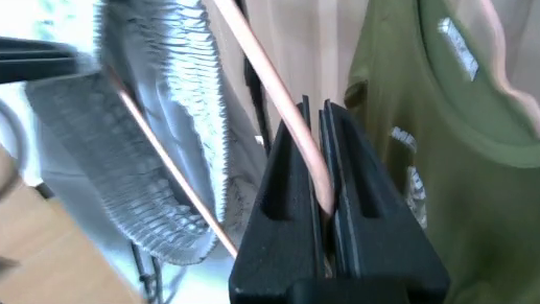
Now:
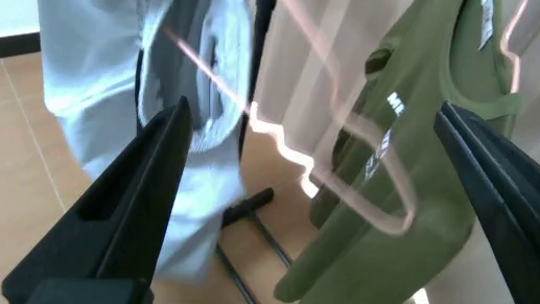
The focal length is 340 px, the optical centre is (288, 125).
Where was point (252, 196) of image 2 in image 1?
hidden
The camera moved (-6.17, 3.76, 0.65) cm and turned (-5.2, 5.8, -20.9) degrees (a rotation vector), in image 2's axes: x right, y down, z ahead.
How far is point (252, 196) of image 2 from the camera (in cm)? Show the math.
Same point in image 1: hidden, so can't triangulate
Estimated depth ≈ 120.5 cm
